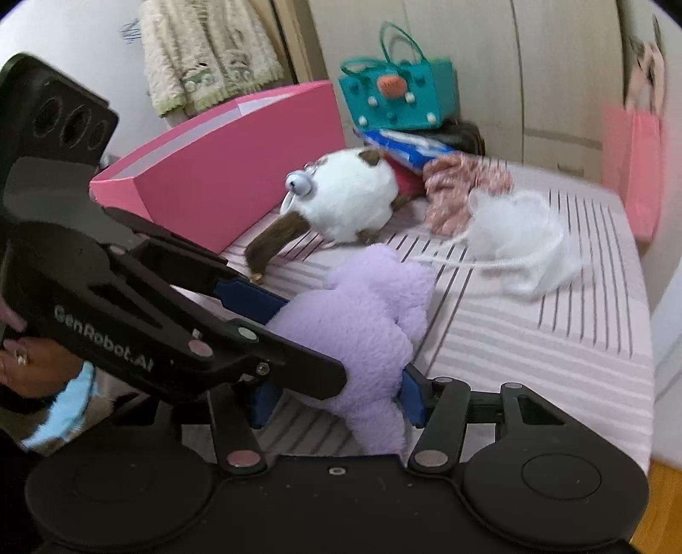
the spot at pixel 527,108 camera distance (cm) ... 73
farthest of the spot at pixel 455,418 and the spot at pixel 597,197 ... spot at pixel 597,197
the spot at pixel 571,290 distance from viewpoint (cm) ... 17
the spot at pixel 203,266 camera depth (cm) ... 16
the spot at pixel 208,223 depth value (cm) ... 27
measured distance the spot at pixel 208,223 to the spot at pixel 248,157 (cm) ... 8
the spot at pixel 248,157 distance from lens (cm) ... 28
